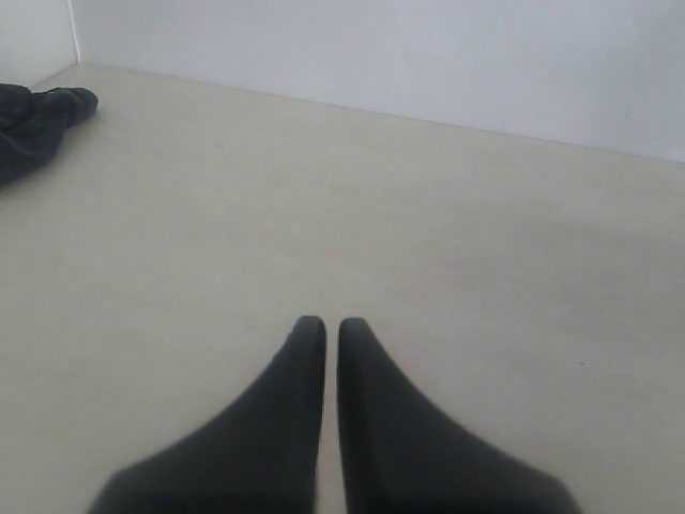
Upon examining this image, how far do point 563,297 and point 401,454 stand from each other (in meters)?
0.387

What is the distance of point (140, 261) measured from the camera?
15.90 inches

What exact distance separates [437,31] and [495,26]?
0.064 meters

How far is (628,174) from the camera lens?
0.603 meters

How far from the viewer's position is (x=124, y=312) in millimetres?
359

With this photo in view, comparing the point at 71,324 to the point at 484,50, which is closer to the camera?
the point at 71,324

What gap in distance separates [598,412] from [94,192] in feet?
1.454

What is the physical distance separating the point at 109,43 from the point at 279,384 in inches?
30.78

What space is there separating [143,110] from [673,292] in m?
0.582

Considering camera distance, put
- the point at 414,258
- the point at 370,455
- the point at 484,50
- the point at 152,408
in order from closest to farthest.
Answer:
the point at 370,455 < the point at 152,408 < the point at 414,258 < the point at 484,50

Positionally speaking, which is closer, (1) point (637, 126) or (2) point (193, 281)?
(2) point (193, 281)

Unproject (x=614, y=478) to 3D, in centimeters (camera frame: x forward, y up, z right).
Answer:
(28.9, -13.3, 14.9)

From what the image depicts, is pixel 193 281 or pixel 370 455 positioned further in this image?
pixel 193 281

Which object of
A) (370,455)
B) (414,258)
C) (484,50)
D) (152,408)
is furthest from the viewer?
(484,50)

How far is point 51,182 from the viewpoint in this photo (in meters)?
0.506

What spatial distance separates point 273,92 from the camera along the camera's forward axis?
0.717m

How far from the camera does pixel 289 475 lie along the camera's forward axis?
58mm

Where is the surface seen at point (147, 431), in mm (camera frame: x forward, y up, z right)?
(288, -107, -105)

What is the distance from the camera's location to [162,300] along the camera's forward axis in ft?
1.222

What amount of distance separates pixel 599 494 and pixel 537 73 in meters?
0.470

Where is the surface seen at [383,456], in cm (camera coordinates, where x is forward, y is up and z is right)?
(6.3, -2.6, 0.5)

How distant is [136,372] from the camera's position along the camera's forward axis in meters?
0.320

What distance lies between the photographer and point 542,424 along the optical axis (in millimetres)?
314
